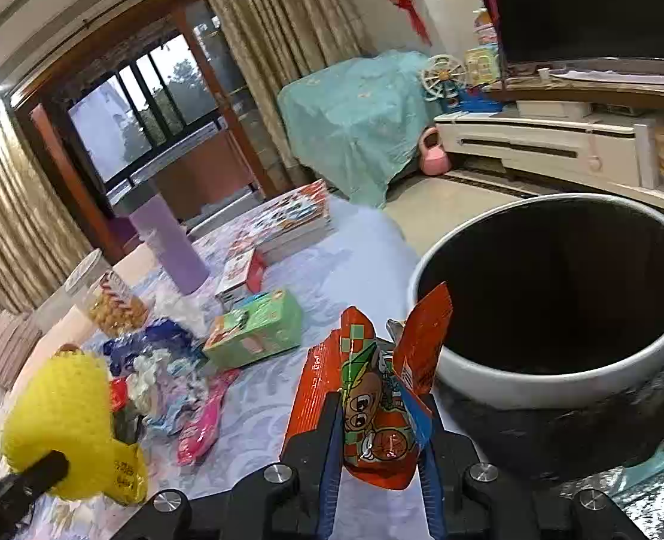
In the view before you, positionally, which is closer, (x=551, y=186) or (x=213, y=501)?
(x=213, y=501)

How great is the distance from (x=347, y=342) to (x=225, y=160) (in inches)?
160.76

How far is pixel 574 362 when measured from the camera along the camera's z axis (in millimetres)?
275

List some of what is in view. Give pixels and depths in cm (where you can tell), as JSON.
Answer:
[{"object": "green box", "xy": [255, 328], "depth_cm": 29.4}, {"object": "white trash bin", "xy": [566, 370]}, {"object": "orange snack wrapper", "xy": [377, 394], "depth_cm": 11.3}, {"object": "foam net", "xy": [57, 430]}]

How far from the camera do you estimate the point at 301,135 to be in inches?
91.89

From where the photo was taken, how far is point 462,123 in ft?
5.187

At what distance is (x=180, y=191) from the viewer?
3.781m

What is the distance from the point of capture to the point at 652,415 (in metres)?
0.108

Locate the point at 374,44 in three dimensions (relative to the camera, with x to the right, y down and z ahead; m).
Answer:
(0.268, -1.761, 2.462)

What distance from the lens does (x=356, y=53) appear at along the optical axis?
99.72 inches

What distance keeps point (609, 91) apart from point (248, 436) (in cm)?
124.8

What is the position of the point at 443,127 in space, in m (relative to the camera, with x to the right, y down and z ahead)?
(0.552, -0.746, 1.745)

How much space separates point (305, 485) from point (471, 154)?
1.822 metres

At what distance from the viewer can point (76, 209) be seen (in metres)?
2.432

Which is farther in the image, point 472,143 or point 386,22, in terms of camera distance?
point 386,22

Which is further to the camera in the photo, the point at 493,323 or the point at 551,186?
the point at 551,186

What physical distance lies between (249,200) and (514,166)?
9.318ft

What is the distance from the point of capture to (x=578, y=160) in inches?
40.71
